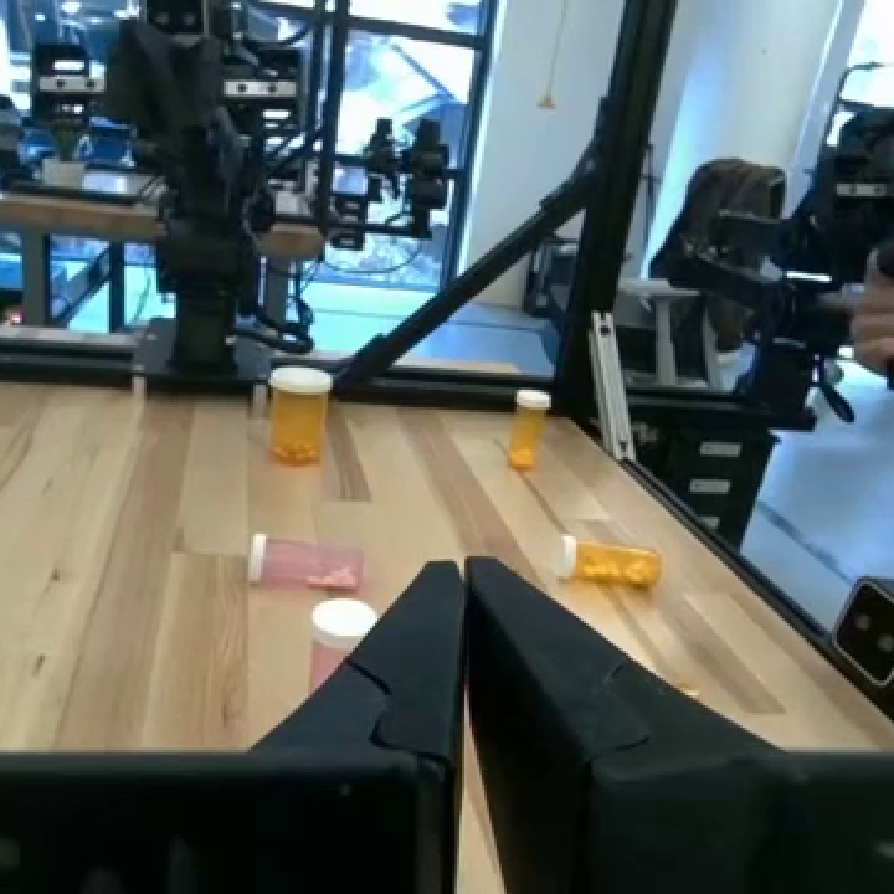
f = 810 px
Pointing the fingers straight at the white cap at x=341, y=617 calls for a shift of 2.9 centimetres to the left and 11.6 centimetres down.
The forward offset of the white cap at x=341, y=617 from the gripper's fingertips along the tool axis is 18.4 centimetres.
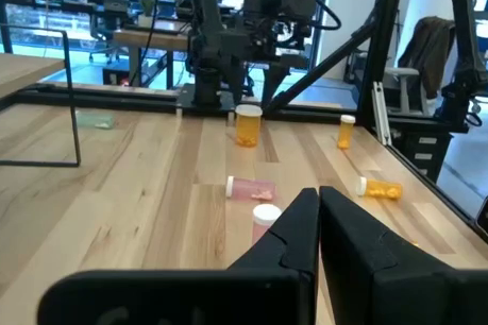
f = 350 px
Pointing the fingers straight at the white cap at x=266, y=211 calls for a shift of 2.9 centimetres to the left and 11.6 centimetres down.
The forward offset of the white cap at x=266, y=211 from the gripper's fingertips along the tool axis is 18.4 centimetres.
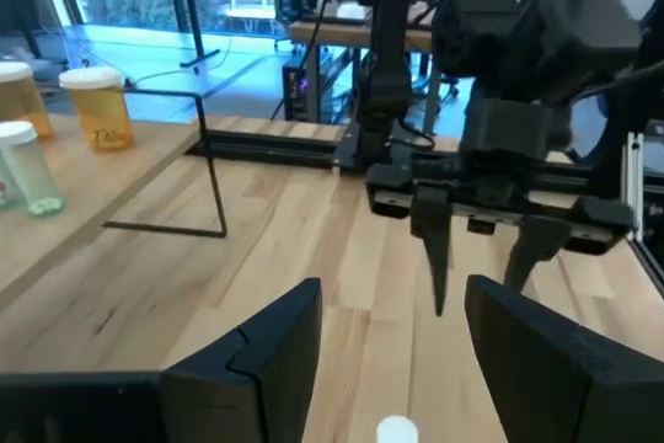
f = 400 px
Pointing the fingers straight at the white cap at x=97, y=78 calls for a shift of 23.2 centimetres to the left and 5.9 centimetres up.
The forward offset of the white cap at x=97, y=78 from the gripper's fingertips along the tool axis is 26.0 centimetres.
